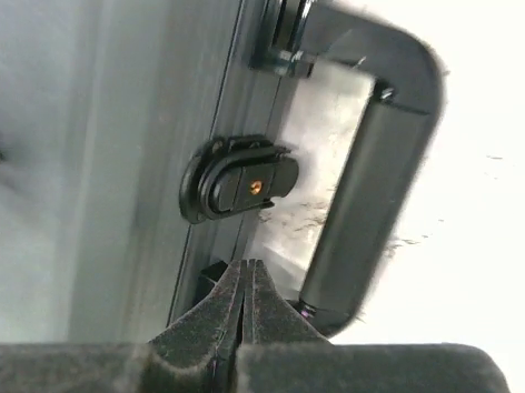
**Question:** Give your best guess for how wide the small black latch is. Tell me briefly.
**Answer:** Just about 28 mm.

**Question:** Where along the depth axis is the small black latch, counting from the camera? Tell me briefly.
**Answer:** Depth: 155 mm.

